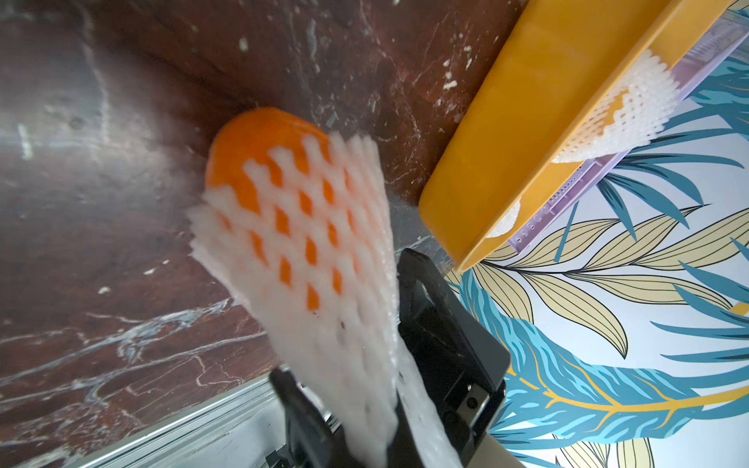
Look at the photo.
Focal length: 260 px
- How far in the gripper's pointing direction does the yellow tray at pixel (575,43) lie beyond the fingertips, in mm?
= 89
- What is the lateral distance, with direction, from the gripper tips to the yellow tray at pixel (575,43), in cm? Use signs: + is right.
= 9.7
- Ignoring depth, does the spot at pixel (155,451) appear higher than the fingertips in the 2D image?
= no
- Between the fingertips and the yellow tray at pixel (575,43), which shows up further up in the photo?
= the yellow tray at pixel (575,43)
